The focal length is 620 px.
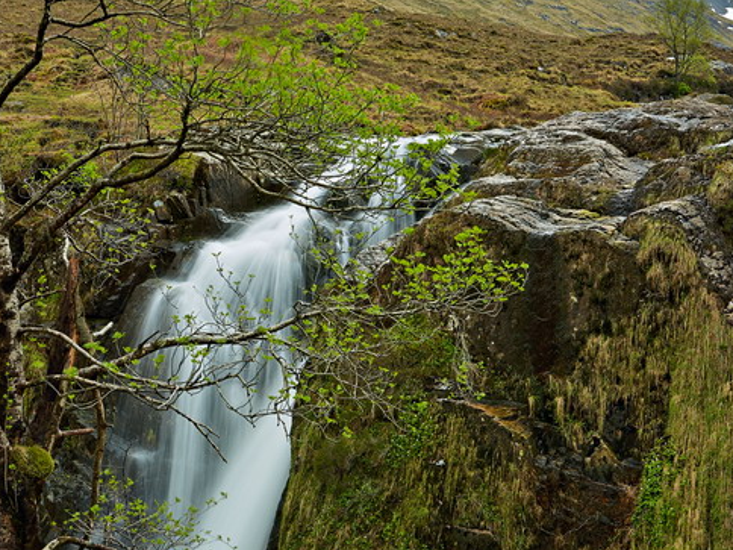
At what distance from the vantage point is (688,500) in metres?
7.81

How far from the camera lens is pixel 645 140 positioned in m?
15.8

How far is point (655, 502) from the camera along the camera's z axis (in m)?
8.03

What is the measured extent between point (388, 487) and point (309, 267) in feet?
25.6

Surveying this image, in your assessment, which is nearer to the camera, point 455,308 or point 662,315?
point 455,308

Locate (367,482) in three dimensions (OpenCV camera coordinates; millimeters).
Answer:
(34, 3269, 9815)

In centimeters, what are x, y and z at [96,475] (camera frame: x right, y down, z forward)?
(-323, 240, 759)

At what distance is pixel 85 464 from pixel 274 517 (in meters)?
4.56

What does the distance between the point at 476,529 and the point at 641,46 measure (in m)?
59.7

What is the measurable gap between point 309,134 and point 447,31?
188ft

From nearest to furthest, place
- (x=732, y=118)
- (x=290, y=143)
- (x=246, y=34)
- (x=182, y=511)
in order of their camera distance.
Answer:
(x=246, y=34) → (x=290, y=143) → (x=182, y=511) → (x=732, y=118)

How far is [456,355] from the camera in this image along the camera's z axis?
10076mm

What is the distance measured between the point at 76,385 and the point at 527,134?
1375 centimetres

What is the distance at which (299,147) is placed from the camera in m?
6.17

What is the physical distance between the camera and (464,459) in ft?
30.5

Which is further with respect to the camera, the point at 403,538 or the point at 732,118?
the point at 732,118

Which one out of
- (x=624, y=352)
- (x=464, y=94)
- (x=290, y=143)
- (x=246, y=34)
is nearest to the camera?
(x=246, y=34)

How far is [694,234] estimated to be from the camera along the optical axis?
951 cm

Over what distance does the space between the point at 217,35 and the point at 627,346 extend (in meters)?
7.07

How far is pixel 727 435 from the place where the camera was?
26.1ft

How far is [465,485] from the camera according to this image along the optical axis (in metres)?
9.15

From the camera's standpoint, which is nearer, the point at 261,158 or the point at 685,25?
the point at 261,158

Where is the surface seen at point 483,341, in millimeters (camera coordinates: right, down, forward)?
(1944, 1083, 10046)
